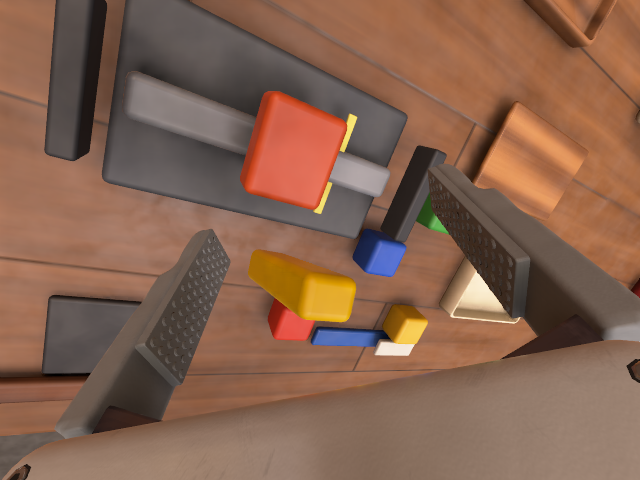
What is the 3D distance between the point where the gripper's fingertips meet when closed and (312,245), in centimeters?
20.2

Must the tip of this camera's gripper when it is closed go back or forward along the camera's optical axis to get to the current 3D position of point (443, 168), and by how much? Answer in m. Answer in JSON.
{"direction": "back", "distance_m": 0.019}

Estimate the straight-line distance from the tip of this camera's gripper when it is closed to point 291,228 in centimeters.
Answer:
18.5

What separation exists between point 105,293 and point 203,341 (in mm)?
115

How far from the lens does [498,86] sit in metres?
0.348

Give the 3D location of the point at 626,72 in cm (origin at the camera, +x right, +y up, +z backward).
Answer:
(42.5, 23.2, -41.4)

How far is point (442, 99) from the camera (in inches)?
12.95

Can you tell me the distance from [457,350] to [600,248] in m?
0.356

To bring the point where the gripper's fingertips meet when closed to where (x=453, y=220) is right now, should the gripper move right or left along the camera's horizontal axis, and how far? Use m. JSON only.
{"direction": "right", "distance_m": 0.051}

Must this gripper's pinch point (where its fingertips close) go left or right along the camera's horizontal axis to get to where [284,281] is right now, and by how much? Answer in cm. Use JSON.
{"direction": "left", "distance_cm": 1.8}

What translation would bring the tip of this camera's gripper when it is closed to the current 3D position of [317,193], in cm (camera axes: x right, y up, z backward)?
(-0.2, 2.5, -7.9)

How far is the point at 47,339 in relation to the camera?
276 millimetres

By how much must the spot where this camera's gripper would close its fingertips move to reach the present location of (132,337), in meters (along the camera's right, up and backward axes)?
(-0.058, -0.040, 0.054)

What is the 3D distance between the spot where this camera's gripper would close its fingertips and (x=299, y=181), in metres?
0.078

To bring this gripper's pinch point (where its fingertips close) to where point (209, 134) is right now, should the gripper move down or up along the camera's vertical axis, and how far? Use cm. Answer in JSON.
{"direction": "up", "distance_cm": 6.6}

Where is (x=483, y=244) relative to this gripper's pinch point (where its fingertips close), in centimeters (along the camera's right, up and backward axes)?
(4.9, -1.1, 5.6)

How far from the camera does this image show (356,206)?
314 millimetres

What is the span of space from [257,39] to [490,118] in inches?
11.42

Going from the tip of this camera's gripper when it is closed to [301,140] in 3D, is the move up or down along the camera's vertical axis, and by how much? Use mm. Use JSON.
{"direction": "up", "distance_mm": 58}

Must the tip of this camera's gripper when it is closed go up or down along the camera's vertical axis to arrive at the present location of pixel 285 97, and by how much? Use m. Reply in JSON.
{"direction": "up", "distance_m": 0.081}
